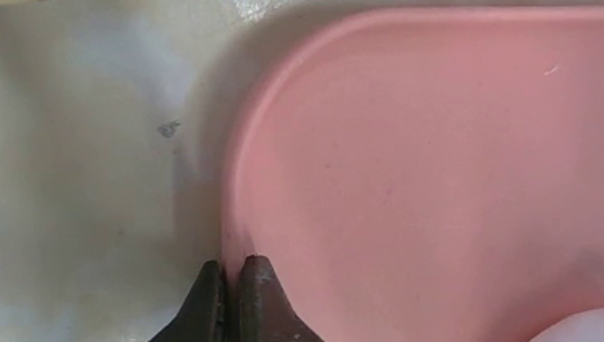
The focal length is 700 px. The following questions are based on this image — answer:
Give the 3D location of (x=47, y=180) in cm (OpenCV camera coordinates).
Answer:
(-4.9, 0.2, 13.0)

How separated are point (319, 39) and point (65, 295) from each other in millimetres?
73

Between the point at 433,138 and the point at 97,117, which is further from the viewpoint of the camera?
the point at 433,138

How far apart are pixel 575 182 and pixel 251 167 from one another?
9.2 centimetres

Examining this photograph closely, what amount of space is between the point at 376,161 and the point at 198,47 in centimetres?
4.9

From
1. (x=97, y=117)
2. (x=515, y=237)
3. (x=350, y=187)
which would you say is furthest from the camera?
(x=515, y=237)

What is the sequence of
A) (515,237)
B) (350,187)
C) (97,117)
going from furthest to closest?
(515,237) → (350,187) → (97,117)

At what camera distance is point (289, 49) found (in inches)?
5.65

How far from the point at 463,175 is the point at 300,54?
0.06 meters

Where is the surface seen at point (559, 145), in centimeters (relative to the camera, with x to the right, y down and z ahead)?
(6.4, -0.6, 18.3)

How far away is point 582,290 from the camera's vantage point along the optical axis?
201mm

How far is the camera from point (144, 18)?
0.428ft

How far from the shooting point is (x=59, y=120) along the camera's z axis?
12.8 cm

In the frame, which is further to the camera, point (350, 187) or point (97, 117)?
point (350, 187)

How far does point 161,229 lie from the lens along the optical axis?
14.3cm

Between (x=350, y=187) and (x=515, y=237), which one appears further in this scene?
(x=515, y=237)

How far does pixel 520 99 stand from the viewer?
0.17 m

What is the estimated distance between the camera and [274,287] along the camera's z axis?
0.13m

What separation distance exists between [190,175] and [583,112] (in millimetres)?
104

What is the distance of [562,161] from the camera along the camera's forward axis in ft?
0.61

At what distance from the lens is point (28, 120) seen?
12.5 centimetres

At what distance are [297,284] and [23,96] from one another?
0.07 meters

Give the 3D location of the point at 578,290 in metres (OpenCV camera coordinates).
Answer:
(0.076, 0.033, 0.201)
